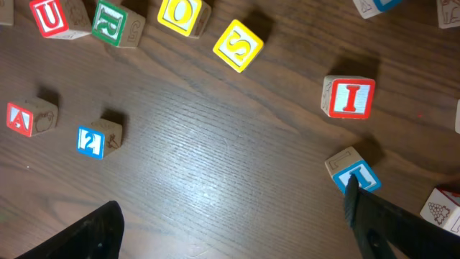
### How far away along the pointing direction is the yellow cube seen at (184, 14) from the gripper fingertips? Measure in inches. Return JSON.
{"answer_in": 5.0}

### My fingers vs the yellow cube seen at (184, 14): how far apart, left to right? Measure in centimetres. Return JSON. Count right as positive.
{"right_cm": -3.4}

